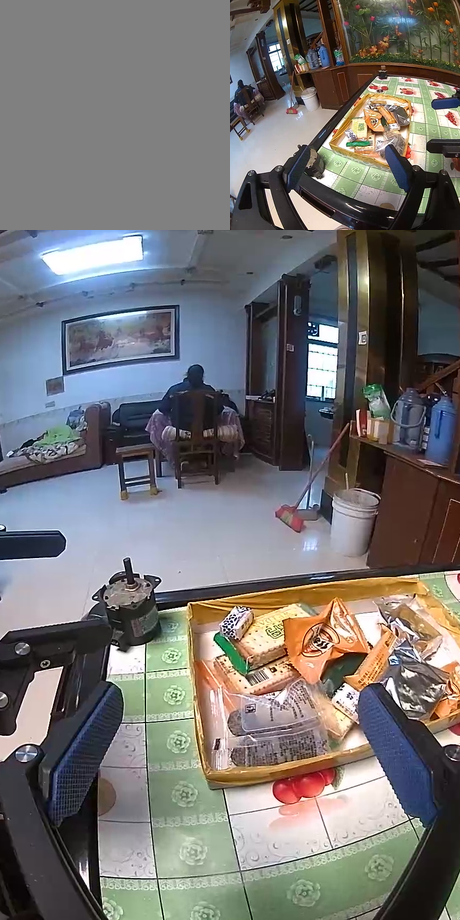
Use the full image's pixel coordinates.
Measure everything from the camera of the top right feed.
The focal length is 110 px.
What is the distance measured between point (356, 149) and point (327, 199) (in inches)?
5.62

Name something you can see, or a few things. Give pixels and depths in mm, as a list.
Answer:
- orange bag (373,120): 305 mm
- dark bottle (382,72): 683 mm
- shallow yellow cardboard tray (340,151): 260 mm
- green bar (356,144): 268 mm
- small motor (315,162): 221 mm

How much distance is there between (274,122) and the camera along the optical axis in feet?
6.65

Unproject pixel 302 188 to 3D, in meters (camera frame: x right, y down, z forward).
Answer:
(-0.103, 0.175, 0.204)

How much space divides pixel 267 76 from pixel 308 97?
2.26m

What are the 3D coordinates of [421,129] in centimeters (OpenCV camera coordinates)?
(25.0, 4.8, 29.0)

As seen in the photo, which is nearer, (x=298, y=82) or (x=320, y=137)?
(x=320, y=137)

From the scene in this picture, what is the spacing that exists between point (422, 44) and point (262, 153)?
279.7cm

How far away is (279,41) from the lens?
1604 mm

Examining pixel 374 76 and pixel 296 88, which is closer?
pixel 374 76

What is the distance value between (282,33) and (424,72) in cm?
255.4

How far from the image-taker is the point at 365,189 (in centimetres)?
19.4

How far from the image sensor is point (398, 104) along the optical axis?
1.325 feet

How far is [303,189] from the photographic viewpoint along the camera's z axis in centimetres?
20.2

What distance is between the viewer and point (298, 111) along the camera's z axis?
2.19 metres

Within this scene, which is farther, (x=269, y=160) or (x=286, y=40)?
(x=286, y=40)

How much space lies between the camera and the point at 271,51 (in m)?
3.78

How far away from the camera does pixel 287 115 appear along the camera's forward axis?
2136 mm
